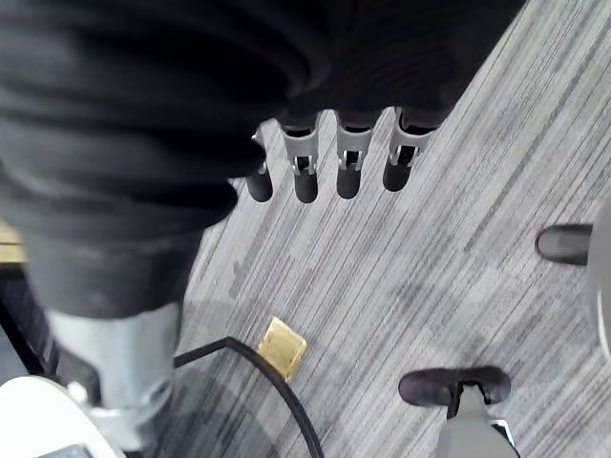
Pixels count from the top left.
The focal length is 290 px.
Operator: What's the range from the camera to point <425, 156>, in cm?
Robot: 55.2 centimetres
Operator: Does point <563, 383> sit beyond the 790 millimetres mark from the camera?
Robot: no
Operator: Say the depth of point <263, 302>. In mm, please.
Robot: 686 millimetres
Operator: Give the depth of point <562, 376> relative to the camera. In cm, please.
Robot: 44.3 centimetres
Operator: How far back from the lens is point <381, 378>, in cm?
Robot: 56.2 centimetres
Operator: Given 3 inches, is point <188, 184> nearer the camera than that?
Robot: yes
